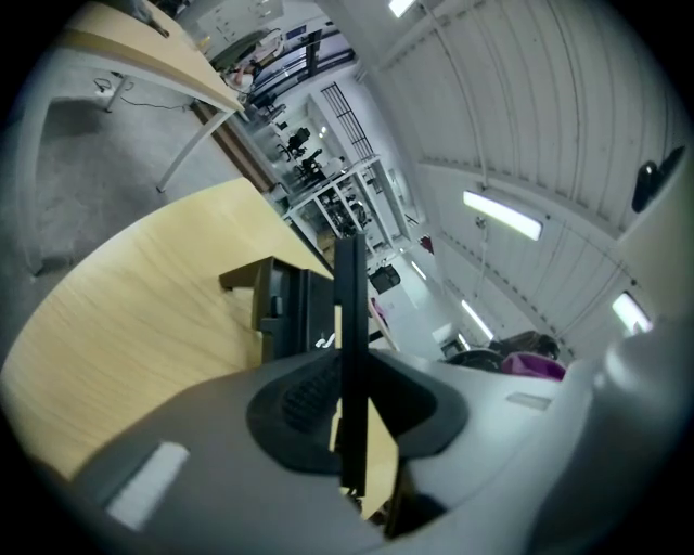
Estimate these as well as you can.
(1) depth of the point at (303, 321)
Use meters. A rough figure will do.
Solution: 0.16 m from the camera.
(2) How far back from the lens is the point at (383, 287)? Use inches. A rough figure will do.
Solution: Around 95 in.
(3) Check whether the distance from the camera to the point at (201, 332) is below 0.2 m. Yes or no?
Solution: yes
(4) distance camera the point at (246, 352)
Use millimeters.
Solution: That's 158 mm.
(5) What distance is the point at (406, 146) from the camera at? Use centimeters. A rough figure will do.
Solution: Somewhere near 258 cm.
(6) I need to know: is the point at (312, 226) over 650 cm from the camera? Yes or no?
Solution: no
